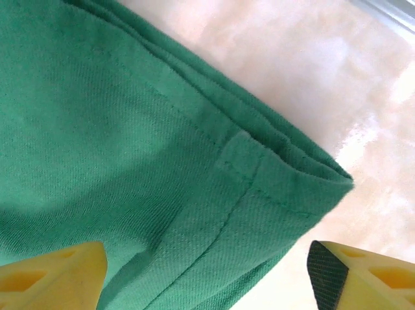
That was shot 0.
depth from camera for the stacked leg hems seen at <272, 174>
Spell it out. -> Four inches.
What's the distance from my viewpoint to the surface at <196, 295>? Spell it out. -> Four inches.
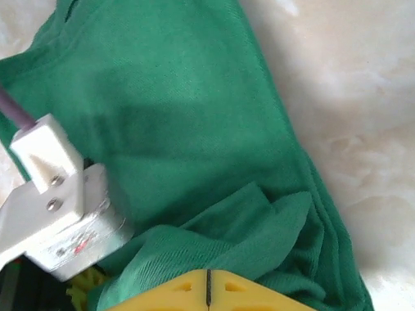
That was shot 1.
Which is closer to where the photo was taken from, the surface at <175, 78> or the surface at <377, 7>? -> The surface at <377, 7>.
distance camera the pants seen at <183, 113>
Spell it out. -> Eight inches.
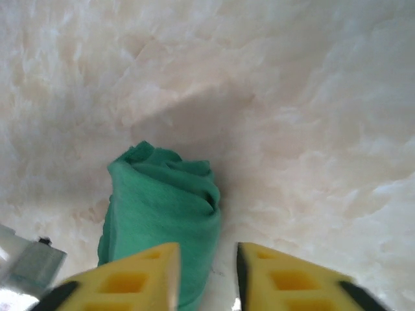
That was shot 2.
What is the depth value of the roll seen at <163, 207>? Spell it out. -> Six inches.
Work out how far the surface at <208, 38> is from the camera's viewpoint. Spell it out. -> Nine inches.
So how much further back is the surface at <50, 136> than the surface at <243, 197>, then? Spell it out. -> Six inches.
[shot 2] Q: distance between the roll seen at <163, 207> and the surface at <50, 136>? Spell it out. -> Eleven inches.
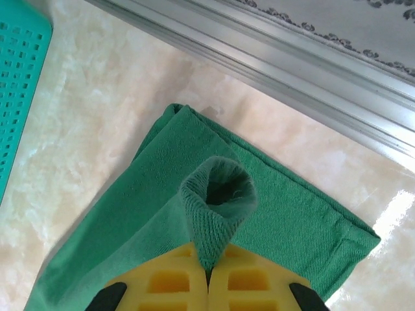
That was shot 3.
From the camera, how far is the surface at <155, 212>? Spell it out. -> Ten inches.
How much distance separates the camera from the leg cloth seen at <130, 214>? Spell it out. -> Ten inches.
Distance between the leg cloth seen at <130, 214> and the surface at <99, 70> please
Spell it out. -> Six inches.
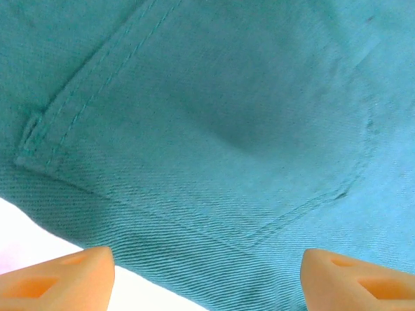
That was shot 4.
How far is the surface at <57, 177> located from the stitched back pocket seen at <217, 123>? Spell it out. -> Three inches.
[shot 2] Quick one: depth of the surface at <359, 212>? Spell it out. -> Seven inches.
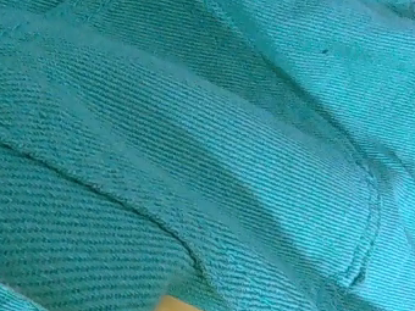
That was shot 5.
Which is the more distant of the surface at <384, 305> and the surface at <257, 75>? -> The surface at <384, 305>.
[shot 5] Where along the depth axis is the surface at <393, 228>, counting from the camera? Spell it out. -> Nine inches.
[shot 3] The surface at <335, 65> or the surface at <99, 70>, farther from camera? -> The surface at <99, 70>.
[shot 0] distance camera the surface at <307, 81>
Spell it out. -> Four inches.
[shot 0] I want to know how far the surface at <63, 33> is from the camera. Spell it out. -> Five inches.
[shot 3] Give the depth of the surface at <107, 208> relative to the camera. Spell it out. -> Ten inches.
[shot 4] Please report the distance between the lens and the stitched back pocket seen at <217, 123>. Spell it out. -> Five inches.
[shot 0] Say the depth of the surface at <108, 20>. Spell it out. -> Four inches.
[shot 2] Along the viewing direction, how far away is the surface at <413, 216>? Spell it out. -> Six inches.
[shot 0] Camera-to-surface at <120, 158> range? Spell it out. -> Five inches.
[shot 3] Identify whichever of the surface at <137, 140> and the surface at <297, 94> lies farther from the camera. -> The surface at <137, 140>.
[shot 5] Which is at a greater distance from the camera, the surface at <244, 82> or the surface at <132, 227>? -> The surface at <244, 82>.
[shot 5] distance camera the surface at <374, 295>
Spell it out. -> Nine inches.
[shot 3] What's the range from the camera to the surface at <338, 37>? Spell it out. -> Nine inches.
